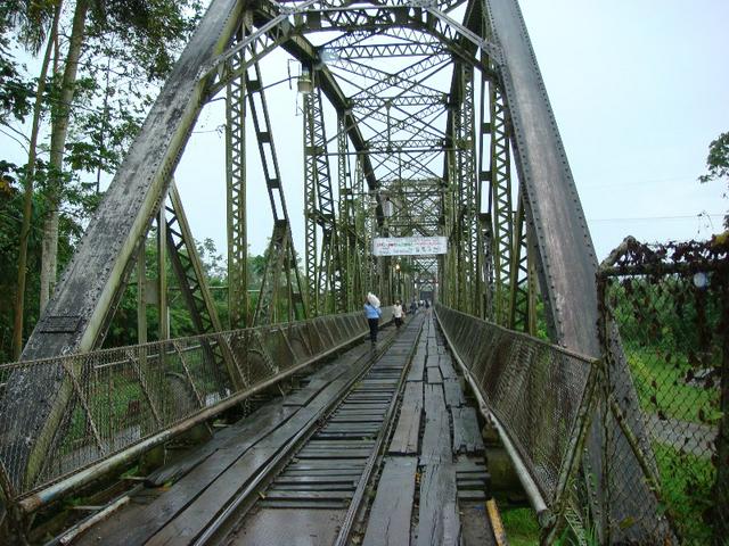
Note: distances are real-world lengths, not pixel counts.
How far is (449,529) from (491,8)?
24.4ft

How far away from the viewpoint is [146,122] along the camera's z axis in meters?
8.06

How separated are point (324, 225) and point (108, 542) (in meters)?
16.6

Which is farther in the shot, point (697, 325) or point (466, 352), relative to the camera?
point (466, 352)

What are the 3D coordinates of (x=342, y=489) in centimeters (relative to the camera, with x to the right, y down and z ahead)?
(-20, 192, 560)

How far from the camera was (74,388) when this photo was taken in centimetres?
478

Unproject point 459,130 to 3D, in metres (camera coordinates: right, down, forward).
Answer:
(3.76, -5.65, 24.95)

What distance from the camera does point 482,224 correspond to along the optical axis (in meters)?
13.1

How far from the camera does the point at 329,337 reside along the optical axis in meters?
16.8

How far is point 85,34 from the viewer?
34.9 feet

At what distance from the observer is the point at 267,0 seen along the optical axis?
10.7 m

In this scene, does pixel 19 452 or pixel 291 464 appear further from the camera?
pixel 291 464

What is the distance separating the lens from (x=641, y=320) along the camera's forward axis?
3.38m

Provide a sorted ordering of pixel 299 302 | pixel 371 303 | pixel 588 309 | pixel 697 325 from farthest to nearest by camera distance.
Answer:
pixel 371 303 > pixel 299 302 > pixel 588 309 > pixel 697 325

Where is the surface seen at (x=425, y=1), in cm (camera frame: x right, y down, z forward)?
(100, -445, 1036)

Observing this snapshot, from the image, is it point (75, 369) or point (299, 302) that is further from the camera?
point (299, 302)

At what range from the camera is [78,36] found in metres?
10.6

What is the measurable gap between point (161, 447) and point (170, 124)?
4006 mm

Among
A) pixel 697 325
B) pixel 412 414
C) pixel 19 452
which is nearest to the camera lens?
pixel 697 325

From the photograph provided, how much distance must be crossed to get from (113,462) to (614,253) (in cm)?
402

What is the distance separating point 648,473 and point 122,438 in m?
4.11

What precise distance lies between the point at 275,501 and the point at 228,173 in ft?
22.5

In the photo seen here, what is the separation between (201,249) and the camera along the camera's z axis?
5197 cm
